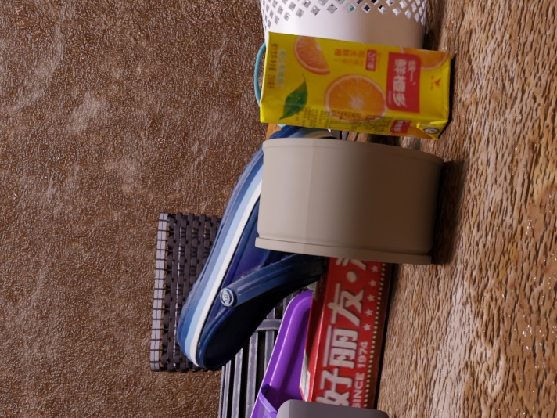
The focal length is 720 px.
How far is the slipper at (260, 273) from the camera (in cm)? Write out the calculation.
Edge pixels: (319, 130), (217, 369)
True size parallel to the image plane ≈ 22.8 cm
Apparent size = √((319 − 217)² + (369 − 130)²) = 260 px
Distance = focal length × true size / apparent size = 720 × 22.8 / 260 = 63.1 cm
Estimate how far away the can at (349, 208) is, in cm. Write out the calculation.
Edge pixels: (260, 191), (436, 208)
True size parallel to the image plane ≈ 12.4 cm
Apparent size = √((436 − 260)² + (208 − 191)²) = 177 px
Distance = focal length × true size / apparent size = 720 × 12.4 / 177 = 50.4 cm
